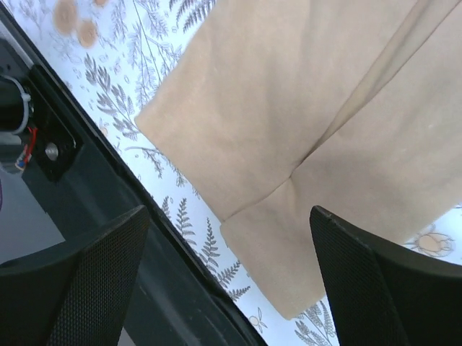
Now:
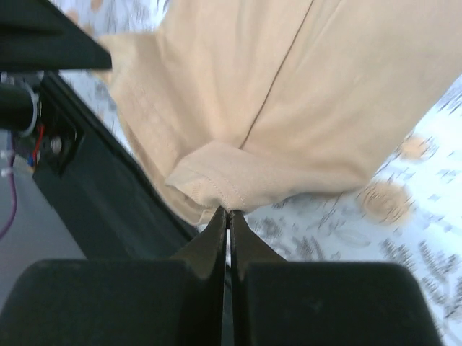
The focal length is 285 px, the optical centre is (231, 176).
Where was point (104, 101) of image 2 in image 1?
[107, 115]
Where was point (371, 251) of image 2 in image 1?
hidden
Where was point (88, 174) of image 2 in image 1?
[87, 187]
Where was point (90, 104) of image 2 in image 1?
[91, 113]
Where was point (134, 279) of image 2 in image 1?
on the gripper
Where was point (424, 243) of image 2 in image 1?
hidden
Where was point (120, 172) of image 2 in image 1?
[124, 193]
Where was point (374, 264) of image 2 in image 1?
on the gripper
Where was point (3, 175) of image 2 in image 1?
out of view
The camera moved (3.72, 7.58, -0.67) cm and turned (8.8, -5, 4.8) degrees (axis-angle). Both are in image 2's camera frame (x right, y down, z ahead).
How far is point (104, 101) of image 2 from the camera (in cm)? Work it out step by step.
Same point in image 1: (107, 115)
Lens distortion: small
Corrected for the turn = (107, 115) rotated by (-8.8, 5, -4.8) degrees = (135, 170)
Disparity in y = 170 - 101 = 69 px
Pixels from centre = 170 - 176 = -6 px
Depth = (focal length * move down - pixels from centre * move ahead) / disparity = (285 * 7.58 - (-6) * (-0.67)) / 69 = (2160.3 - 4.02) / 69 = 2156.28 / 69 = 31.3 cm
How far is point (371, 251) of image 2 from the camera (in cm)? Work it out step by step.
Same point in image 1: hidden, so can't triangulate
Depth by eye: about 18.3 cm
